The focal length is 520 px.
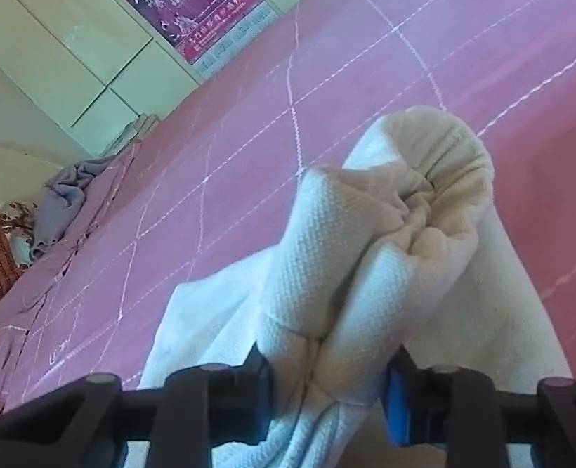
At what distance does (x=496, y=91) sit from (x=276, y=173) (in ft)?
0.849

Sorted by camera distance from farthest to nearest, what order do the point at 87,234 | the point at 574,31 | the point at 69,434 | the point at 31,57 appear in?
the point at 31,57
the point at 87,234
the point at 574,31
the point at 69,434

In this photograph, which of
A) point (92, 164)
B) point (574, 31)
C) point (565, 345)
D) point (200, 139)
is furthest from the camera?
point (92, 164)

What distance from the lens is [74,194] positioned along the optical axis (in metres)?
1.428

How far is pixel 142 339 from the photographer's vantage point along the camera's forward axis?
0.517 meters

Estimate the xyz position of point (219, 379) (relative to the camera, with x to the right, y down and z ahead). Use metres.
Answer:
(-0.014, 0.029, 0.100)

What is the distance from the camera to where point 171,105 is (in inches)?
82.57

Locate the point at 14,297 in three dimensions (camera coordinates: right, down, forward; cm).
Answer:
(-63.1, 14.6, 108.1)

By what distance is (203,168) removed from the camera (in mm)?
728

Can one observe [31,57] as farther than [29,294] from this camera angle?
Yes

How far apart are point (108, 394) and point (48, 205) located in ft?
4.971

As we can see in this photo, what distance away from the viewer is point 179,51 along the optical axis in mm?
1972

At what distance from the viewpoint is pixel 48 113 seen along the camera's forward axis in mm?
2113

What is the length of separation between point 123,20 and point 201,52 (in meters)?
0.353

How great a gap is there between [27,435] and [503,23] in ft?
1.451

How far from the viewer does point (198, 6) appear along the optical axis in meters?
1.875

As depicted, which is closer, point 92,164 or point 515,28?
point 515,28

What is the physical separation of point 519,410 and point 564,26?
0.338m

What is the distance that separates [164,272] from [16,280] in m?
0.809

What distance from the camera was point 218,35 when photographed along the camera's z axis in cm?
193.7

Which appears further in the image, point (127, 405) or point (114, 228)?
point (114, 228)

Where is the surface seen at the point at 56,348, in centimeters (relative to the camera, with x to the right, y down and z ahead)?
(-36.6, 17.9, 75.3)

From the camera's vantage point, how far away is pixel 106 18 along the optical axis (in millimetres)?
1887
